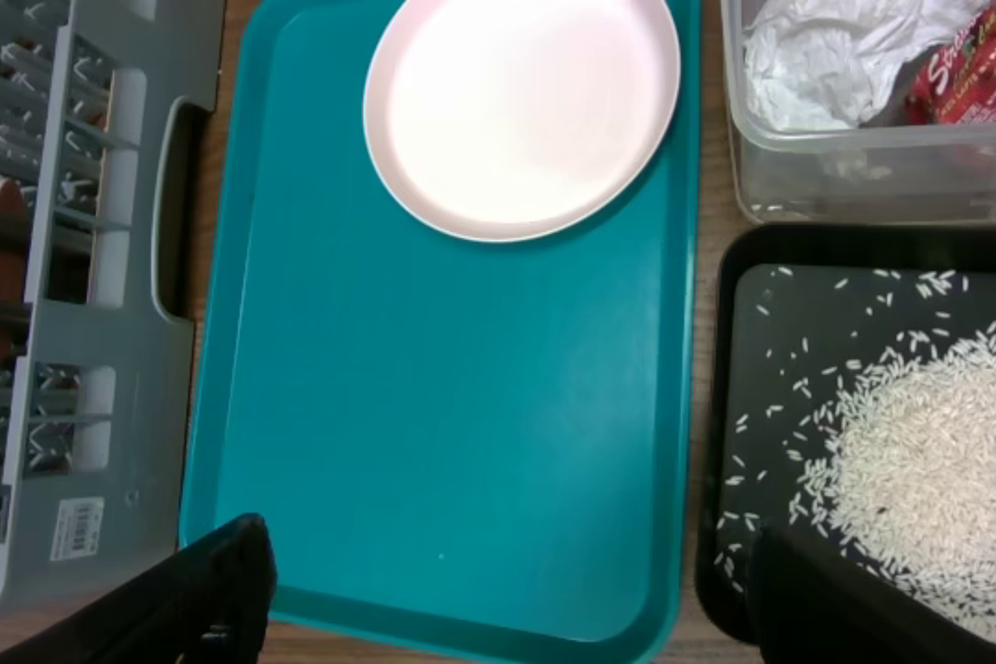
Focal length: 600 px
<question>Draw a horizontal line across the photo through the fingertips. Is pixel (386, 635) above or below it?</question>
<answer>Below</answer>
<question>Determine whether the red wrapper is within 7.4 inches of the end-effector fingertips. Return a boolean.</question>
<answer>False</answer>
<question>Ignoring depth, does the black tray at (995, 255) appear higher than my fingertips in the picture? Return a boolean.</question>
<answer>True</answer>
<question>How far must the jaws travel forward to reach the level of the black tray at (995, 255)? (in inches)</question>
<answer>7.6</answer>
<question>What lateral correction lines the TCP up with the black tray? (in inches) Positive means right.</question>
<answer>8.8</answer>
